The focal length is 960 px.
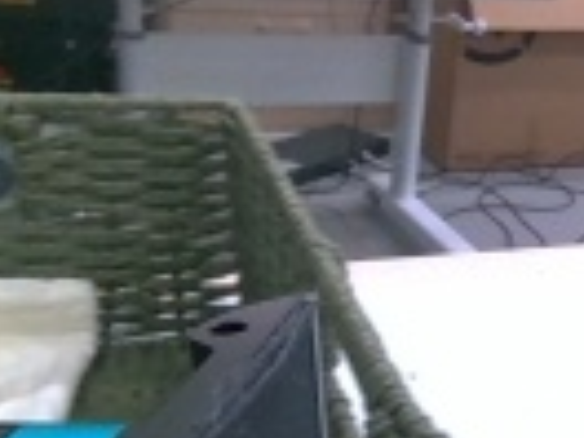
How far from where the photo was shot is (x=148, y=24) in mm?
2607

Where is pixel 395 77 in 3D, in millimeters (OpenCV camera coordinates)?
(229, -304, 2106)

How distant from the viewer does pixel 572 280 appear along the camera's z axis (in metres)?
0.558

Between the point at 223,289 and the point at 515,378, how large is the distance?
5.68 inches

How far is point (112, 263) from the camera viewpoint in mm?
448

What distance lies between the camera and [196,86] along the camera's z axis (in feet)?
6.604

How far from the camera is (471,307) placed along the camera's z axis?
0.524 meters

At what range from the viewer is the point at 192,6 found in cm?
262.0

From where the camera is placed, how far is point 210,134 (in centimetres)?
43.8

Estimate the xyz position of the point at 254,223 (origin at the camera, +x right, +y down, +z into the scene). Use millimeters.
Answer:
(-13, 2, 400)

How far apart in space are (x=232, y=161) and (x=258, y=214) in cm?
5.1

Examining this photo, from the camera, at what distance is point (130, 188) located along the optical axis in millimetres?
439

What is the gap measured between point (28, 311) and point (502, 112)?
7.378 feet

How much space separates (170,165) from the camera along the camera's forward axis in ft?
1.448

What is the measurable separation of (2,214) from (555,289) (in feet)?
0.965

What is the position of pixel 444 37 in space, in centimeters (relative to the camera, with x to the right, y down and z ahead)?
(39.8, -46.9, 250.9)
